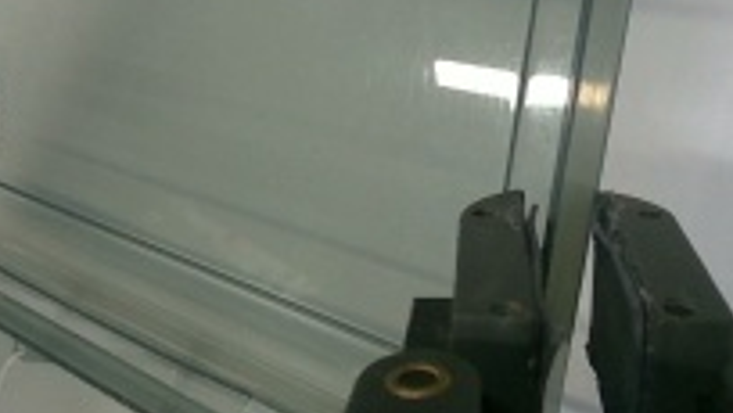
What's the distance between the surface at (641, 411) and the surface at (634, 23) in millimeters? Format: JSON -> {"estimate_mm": 98}
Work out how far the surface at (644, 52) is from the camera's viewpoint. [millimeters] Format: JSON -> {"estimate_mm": 143}
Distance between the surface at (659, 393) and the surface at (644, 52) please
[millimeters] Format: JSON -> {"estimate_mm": 91}
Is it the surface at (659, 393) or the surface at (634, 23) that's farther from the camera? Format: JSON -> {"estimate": "surface at (634, 23)"}
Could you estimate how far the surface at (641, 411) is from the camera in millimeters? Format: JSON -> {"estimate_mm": 71}
